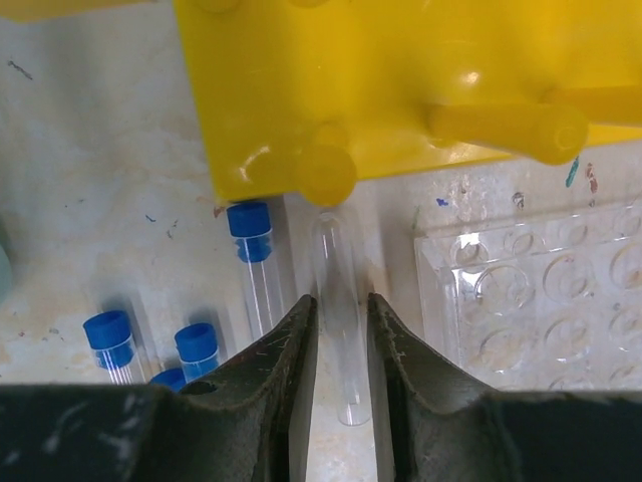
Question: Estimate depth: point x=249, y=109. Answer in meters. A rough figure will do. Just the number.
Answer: 0.12

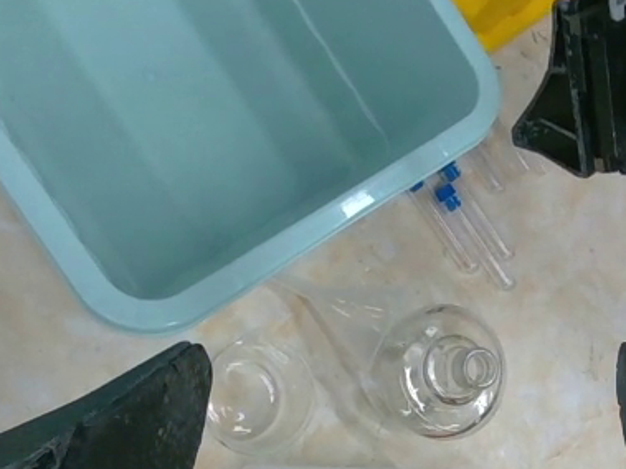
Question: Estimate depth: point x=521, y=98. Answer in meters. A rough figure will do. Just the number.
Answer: 0.52

